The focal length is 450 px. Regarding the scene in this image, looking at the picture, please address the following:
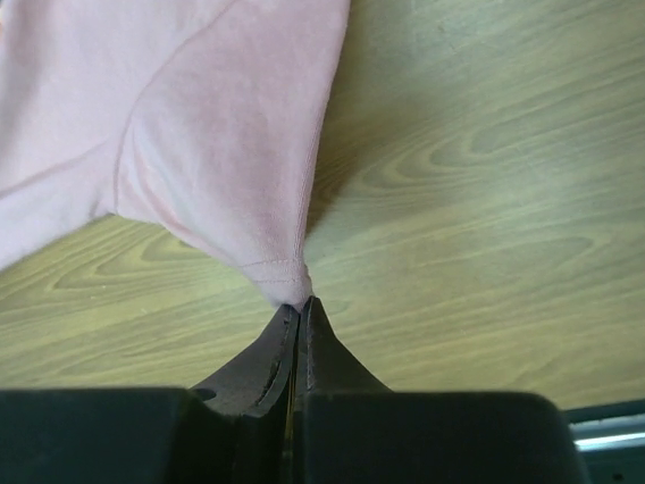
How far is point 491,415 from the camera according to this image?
0.03m

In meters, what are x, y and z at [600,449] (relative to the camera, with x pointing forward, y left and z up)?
(0.311, -0.195, -0.146)

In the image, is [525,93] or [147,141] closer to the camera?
[525,93]

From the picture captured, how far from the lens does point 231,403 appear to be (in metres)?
0.07

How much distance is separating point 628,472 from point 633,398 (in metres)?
0.06

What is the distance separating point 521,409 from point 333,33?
249 millimetres

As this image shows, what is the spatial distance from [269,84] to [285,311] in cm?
18.2

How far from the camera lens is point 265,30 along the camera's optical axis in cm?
25.8

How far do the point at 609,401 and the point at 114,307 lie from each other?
35.7cm

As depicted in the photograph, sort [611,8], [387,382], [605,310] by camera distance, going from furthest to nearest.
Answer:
[387,382]
[605,310]
[611,8]

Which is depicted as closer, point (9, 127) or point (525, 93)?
point (525, 93)

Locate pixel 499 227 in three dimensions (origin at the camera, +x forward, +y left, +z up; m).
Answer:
(0.270, -0.106, 0.008)

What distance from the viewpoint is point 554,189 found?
0.26 meters

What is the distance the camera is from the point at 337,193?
0.28 metres

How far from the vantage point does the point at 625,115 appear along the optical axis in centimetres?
23.9

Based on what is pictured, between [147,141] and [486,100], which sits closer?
[486,100]

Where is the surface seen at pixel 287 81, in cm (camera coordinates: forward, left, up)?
(26.4, 2.0, 9.4)

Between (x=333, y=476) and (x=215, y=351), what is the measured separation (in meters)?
0.33

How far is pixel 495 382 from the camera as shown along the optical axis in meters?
0.30

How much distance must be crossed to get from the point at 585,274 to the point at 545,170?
2.74 inches

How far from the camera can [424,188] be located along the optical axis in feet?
0.88

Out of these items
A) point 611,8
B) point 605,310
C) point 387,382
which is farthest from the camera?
point 387,382

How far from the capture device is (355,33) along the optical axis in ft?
0.81
